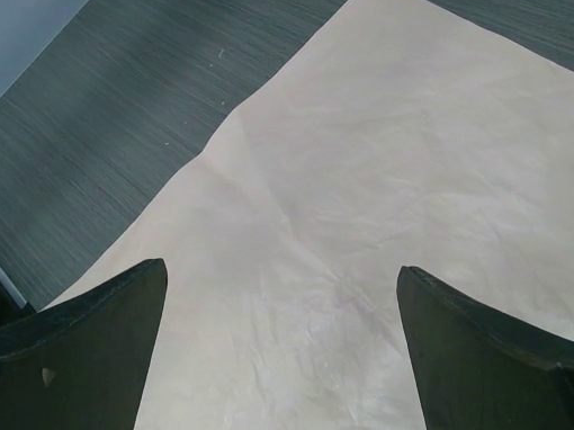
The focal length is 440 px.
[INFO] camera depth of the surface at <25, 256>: 0.468 m
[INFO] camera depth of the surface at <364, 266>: 0.360 m
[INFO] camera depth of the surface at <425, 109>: 0.395 m
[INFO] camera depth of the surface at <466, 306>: 0.103 m
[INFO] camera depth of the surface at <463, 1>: 0.425 m
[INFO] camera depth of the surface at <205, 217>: 0.417 m
